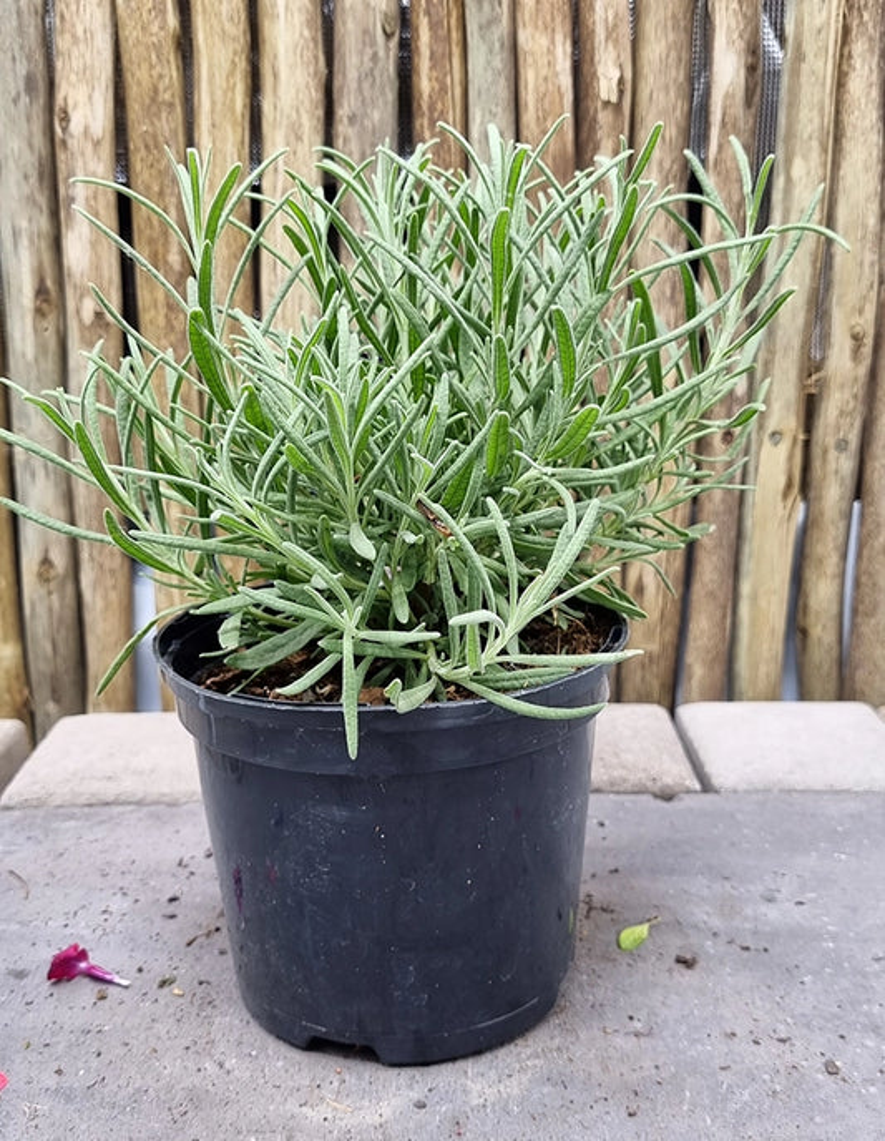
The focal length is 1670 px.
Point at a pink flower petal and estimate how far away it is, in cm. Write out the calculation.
Location: (80, 967)
Edge pixels: (52, 960), (127, 980)
Size in pixels = sqrt((127 - 52)**2 + (980 - 960)**2) = 78 px
Real size ~ 3.0 cm
Distance = focal length * real size / size in pixels = 1670 * 3.0 / 78 = 64.2 cm
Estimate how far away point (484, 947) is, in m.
0.586
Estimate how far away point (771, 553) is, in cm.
91.3
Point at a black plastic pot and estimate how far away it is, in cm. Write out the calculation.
Location: (392, 857)
Edge pixels: (156, 651), (568, 960)
Size in pixels = sqrt((568 - 156)**2 + (960 - 651)**2) = 515 px
Real size ~ 17.9 cm
Distance = focal length * real size / size in pixels = 1670 * 17.9 / 515 = 58.0 cm
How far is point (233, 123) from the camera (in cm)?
85.5
